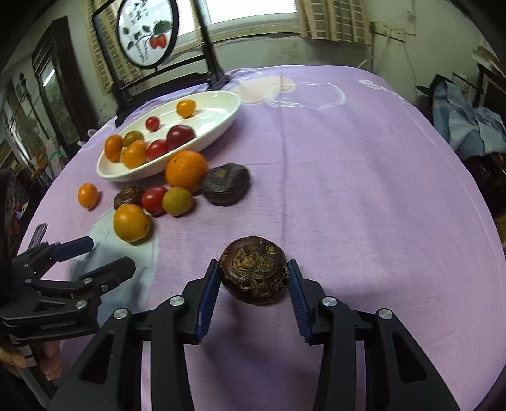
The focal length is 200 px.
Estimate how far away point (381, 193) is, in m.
0.148
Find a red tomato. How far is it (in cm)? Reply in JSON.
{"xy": [158, 147], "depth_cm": 21.5}
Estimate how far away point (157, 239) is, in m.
0.166
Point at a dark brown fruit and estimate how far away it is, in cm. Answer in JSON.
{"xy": [253, 274], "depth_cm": 10.4}
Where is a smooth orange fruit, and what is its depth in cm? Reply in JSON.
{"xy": [185, 170], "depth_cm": 17.2}
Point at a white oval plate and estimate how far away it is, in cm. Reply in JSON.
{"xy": [217, 107], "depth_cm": 30.3}
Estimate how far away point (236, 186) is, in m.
0.166
